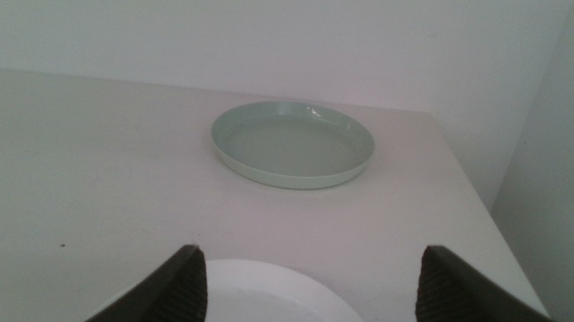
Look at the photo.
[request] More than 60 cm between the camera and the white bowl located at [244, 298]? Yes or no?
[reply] No.
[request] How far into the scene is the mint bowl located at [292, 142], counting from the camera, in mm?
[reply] Approx. 535 mm.
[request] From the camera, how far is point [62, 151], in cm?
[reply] Approx. 46.1 cm.
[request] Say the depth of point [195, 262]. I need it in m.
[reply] Approx. 0.103 m.
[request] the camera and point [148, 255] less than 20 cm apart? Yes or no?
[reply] No.
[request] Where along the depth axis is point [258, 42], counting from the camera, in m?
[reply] Approx. 0.600 m.
